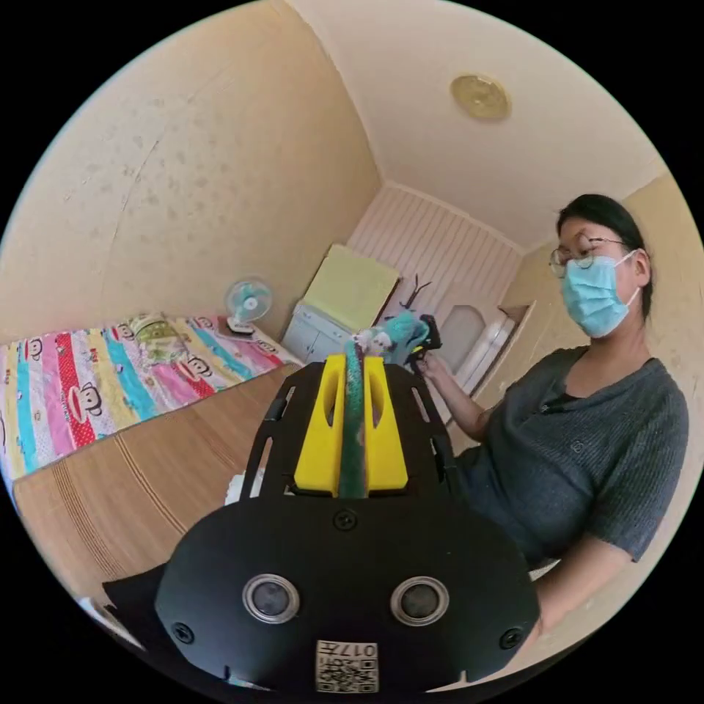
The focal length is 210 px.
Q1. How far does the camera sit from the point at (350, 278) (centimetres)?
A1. Depth: 263.0 cm.

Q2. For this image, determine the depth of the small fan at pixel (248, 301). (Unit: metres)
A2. Around 1.582 m.

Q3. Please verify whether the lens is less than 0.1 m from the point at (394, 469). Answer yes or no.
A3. Yes

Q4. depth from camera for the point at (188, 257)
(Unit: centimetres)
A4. About 109.9 cm.

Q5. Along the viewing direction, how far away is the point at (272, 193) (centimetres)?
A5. Close to 136.3 cm.

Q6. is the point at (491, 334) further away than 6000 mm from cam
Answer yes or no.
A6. No

